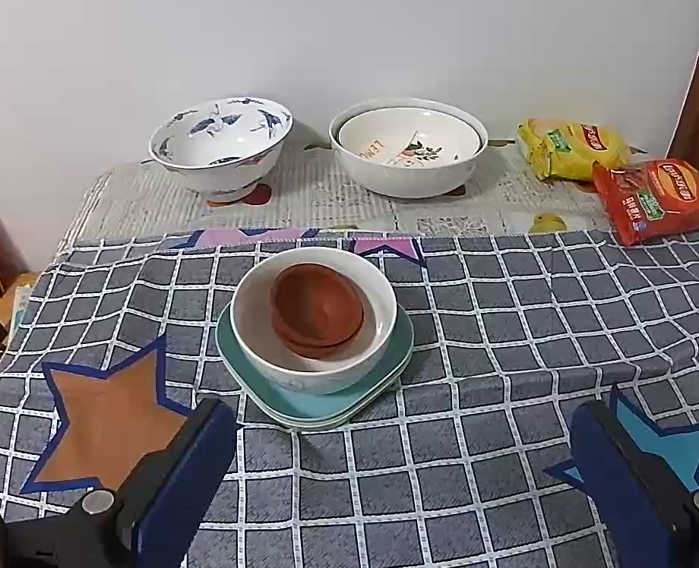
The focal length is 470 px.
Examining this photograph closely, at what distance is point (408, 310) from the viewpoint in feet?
1.40

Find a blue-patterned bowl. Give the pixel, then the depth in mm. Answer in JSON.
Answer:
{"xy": [222, 146], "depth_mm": 609}

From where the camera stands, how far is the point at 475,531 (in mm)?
284

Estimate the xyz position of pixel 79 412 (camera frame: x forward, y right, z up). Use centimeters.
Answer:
(33.7, -23.0, -10.7)

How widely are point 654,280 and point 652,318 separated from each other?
2.31 inches

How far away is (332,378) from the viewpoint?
31.4 cm

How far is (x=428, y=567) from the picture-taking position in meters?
0.27

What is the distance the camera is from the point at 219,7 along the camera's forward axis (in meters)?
0.52

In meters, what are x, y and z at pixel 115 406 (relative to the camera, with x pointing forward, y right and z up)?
(0.343, -0.195, -0.100)

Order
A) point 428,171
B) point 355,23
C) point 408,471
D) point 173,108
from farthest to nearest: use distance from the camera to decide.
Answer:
point 173,108
point 355,23
point 428,171
point 408,471

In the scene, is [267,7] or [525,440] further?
[267,7]

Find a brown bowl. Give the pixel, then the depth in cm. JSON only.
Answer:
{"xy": [317, 310], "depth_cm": 36.5}

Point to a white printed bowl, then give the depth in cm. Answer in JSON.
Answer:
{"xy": [409, 146], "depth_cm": 62.3}

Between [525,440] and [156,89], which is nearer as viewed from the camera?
[525,440]

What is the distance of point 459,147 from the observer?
0.59 metres

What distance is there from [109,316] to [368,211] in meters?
0.31

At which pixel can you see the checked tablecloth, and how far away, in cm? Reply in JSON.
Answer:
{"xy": [488, 511], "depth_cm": 29.4}

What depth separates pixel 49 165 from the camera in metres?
0.64

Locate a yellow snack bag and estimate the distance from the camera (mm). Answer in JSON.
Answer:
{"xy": [571, 146], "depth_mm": 567}

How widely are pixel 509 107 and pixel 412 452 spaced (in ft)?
1.77

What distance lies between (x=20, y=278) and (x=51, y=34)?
18.43 inches

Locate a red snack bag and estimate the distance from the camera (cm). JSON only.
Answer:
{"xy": [659, 200], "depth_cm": 47.9}

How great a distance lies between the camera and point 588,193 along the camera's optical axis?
575 mm
